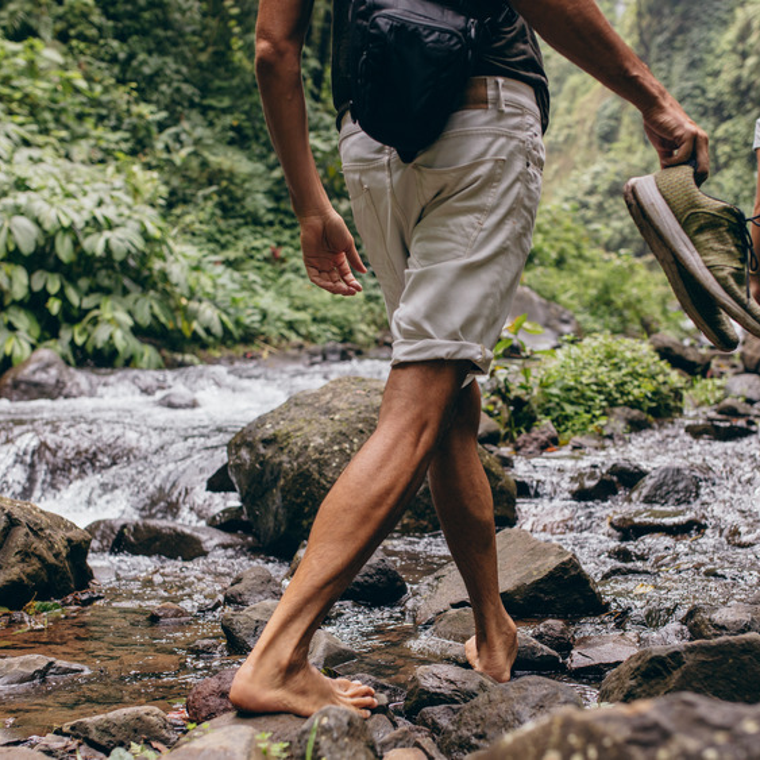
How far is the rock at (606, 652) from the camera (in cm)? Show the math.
Opposite edges: (567, 659), (637, 651)
Real size ~ 18.6 cm
Size in the image = sqrt((637 - 567)**2 + (659 - 651)**2) = 70 px
Focal length ~ 760 px
Distance = focal length * real size / size in the image = 760 * 18.6 / 70 = 201.9 cm
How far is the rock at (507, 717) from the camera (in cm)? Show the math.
Opposite edges: (437, 744), (572, 687)
Real size ~ 29.3 cm
Size in the image = sqrt((572 - 437)**2 + (744 - 687)**2) = 147 px
Distance = focal length * real size / size in the image = 760 * 29.3 / 147 = 151.5 cm
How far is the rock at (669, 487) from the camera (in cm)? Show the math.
Opposite edges: (633, 489), (699, 489)
Real size ~ 35.2 cm
Size in the image = 699 - 633 = 66 px
Distance = focal length * real size / size in the image = 760 * 35.2 / 66 = 405.3 cm
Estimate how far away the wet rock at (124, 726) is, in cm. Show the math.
Opposite edges: (56, 731), (166, 715)
Real size ~ 22.3 cm
Size in the image = sqrt((166 - 56)**2 + (731 - 715)**2) = 111 px
Distance = focal length * real size / size in the image = 760 * 22.3 / 111 = 152.7 cm
